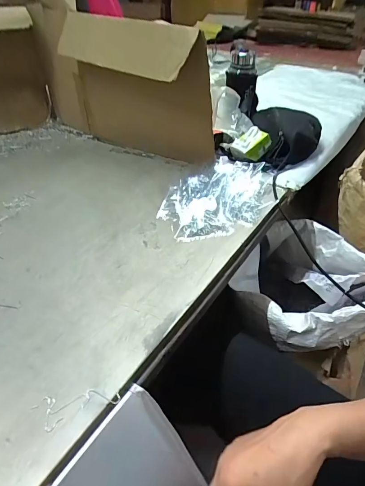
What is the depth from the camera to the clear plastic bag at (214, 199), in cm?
60.6
